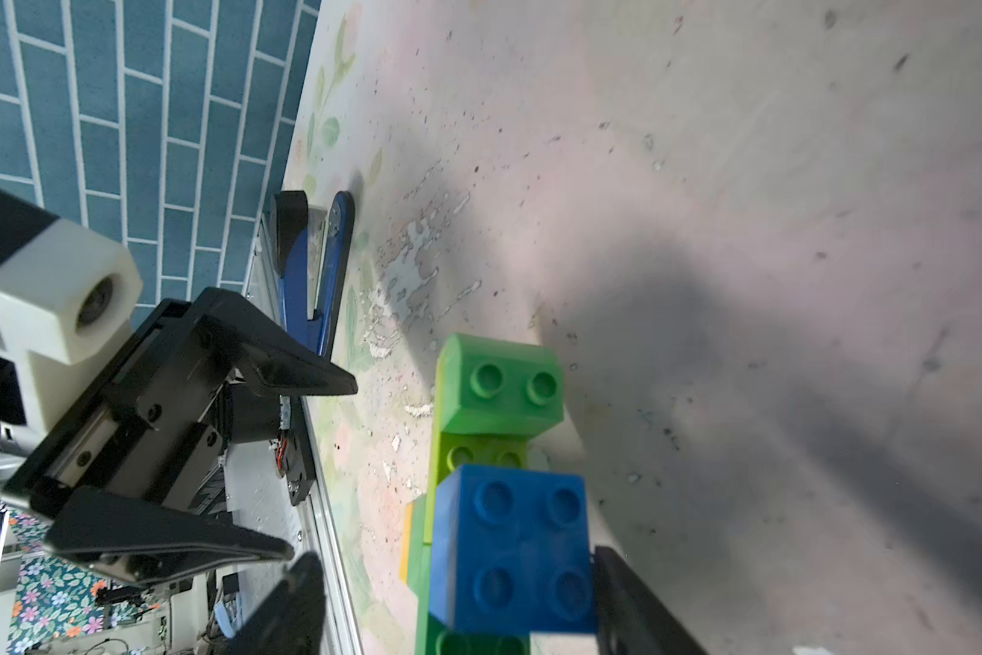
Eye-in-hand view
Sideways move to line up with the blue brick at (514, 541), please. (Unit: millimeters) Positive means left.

-14

